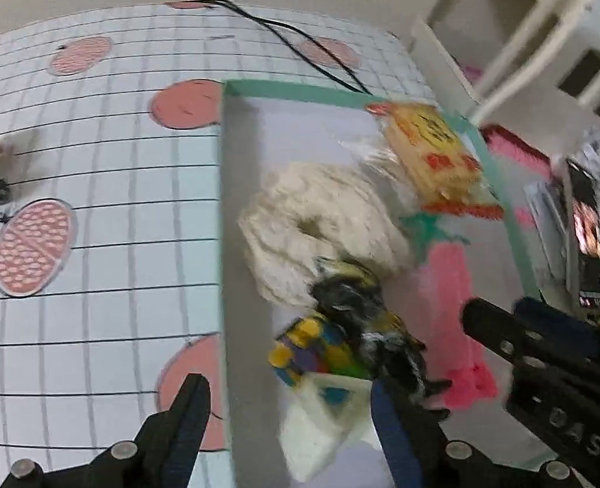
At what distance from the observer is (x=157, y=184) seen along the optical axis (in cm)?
22.2

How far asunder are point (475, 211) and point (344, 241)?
7.5cm

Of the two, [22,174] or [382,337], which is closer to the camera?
[382,337]

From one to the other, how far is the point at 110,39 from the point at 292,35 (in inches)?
7.63

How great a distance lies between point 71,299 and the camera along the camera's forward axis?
0.567 ft

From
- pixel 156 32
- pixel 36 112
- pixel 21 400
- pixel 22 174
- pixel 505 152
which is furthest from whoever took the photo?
pixel 505 152

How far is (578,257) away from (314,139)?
0.280 metres

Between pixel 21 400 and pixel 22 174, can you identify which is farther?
pixel 22 174

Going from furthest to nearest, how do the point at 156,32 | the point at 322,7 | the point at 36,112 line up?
the point at 322,7
the point at 156,32
the point at 36,112

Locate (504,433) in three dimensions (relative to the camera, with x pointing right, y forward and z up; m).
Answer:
(0.150, 0.198, -0.129)

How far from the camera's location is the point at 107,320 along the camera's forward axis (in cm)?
17.4

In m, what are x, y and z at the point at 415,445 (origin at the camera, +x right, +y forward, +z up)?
(0.029, 0.073, -0.048)

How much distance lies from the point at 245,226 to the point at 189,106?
13.9cm

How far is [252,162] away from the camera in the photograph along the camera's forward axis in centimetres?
24.2

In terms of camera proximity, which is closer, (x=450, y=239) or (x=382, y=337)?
(x=382, y=337)

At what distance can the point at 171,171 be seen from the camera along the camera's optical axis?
229 millimetres

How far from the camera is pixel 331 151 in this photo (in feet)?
0.870

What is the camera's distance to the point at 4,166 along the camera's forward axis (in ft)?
0.646

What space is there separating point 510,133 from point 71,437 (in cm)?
46.3

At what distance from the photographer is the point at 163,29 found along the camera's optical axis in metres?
0.308

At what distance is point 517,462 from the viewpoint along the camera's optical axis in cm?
19.0

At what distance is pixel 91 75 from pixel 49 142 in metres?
0.086

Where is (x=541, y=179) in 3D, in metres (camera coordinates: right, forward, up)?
(0.296, 0.362, 0.090)
